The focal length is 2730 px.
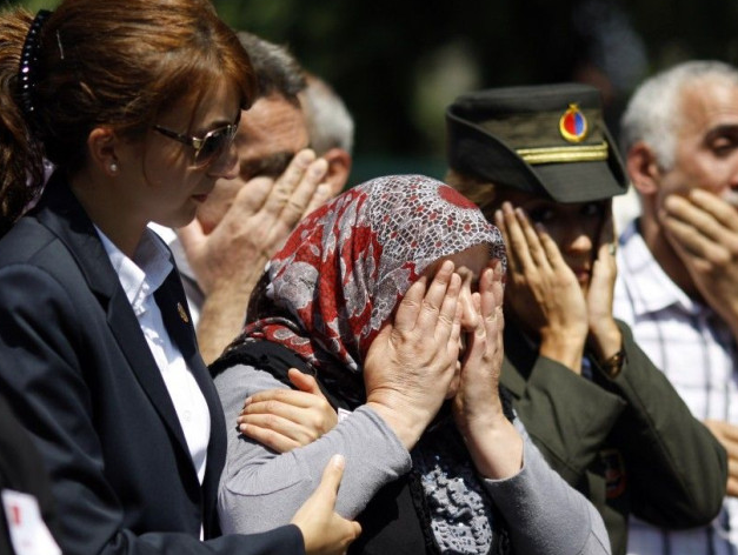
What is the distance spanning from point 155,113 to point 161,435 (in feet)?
1.81

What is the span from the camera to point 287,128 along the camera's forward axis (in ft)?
24.4

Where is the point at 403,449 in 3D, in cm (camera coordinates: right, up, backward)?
(6, -32, -499)

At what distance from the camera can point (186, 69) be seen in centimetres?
462

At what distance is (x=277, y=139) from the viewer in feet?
24.1

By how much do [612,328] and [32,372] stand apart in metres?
2.77

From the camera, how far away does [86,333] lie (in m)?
4.33

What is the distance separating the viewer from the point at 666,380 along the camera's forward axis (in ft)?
22.0

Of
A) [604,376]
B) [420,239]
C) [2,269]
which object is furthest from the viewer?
[604,376]

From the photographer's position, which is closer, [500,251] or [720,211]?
[500,251]

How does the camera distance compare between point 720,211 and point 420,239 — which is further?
point 720,211

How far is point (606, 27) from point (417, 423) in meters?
12.2

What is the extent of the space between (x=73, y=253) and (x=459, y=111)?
2.57 meters

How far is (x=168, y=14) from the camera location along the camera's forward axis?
15.3ft

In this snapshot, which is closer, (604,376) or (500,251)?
(500,251)

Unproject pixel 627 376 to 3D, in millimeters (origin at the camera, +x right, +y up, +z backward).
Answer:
(617, -237, -6497)

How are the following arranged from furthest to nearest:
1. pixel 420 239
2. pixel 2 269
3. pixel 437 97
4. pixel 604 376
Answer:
pixel 437 97 > pixel 604 376 > pixel 420 239 > pixel 2 269

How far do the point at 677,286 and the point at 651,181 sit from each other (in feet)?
1.70

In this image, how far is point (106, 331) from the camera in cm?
442

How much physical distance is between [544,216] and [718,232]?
2.75 feet

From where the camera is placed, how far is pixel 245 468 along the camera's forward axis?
4937 mm

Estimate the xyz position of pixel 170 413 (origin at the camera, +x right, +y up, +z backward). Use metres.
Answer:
(-0.33, -0.23, -4.57)

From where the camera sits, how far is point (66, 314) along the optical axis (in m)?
4.29
